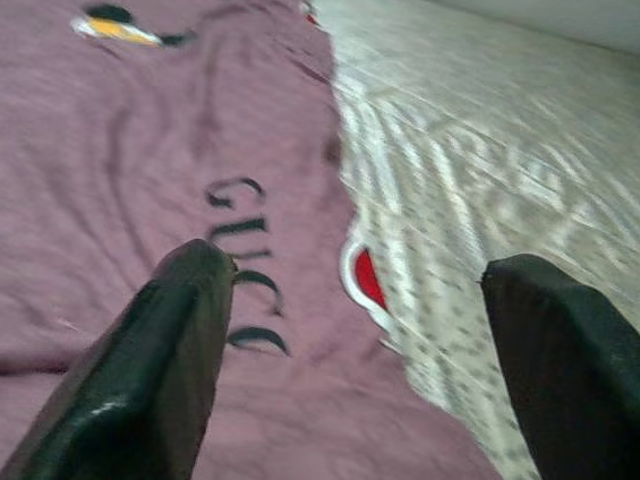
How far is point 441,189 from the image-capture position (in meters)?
0.479

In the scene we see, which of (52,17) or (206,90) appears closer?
(206,90)

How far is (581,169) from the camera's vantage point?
2.027 feet

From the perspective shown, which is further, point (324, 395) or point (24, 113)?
point (24, 113)

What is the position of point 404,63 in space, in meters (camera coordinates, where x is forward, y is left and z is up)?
(0.777, -0.141, 0.294)

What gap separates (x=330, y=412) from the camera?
240 mm

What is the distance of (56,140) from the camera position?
1.118 ft

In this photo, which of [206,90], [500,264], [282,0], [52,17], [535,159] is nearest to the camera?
[500,264]

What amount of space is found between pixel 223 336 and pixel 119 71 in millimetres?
449

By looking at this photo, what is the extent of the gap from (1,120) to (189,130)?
0.443 ft

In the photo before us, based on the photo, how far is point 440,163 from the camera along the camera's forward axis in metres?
0.525

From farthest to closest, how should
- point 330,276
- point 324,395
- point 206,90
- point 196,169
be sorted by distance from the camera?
point 206,90 > point 196,169 > point 330,276 > point 324,395

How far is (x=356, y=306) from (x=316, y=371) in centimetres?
4.9

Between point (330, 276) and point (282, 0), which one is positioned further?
point (282, 0)

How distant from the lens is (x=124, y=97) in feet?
1.370

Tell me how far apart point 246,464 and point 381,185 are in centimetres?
30.6

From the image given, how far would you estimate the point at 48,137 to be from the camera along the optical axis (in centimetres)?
34.3

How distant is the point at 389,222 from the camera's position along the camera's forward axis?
410 mm

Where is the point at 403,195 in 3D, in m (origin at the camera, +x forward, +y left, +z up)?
(0.451, -0.081, 0.043)

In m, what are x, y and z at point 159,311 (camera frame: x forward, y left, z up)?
(0.069, 0.024, -0.011)

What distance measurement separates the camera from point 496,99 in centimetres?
75.4

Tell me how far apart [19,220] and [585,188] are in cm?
58.7

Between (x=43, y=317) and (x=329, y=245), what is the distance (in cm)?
16.7
